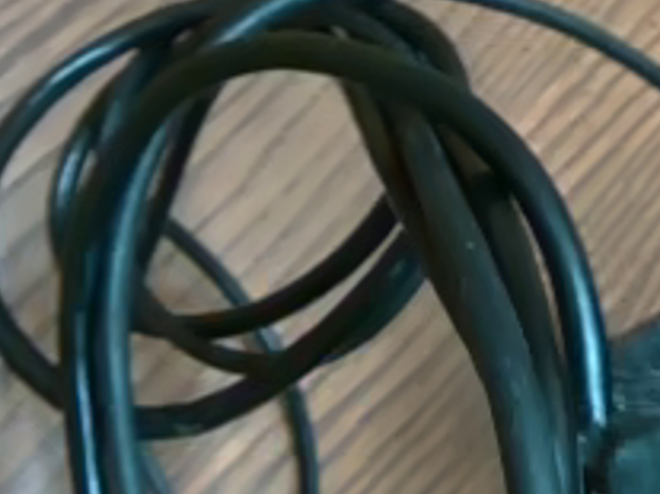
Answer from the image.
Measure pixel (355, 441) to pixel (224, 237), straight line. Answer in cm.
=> 6.9 cm
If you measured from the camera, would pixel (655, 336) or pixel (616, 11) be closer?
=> pixel (655, 336)
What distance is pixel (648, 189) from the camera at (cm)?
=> 38.3 cm
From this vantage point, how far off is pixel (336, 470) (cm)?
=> 30.1 cm
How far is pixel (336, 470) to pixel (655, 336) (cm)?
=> 18.7 cm
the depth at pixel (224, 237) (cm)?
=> 31.0 cm
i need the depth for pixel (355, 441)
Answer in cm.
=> 30.6 cm
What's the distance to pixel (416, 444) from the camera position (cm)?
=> 31.3 cm
